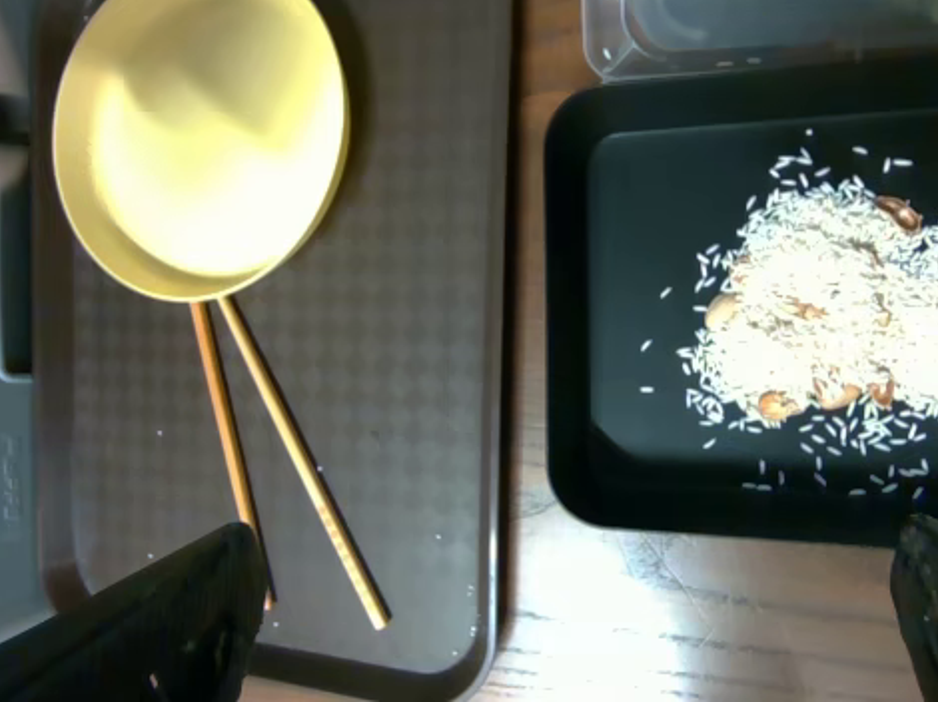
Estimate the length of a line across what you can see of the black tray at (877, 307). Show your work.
Real span ≈ 19.3 cm
Edges: (877, 60), (877, 543)
Span in pixels = 543 - 60 = 483 px
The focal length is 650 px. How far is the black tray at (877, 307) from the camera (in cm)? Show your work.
Depth = focal length * real span / span in pixels = 650 * 19.3 / 483 = 26.0 cm
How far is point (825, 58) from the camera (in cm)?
27.6
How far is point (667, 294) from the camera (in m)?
0.301
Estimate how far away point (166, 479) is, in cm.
38.2
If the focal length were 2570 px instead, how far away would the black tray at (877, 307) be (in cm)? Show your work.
Depth = focal length * real span / span in pixels = 2570 * 19.3 / 483 = 102.7 cm
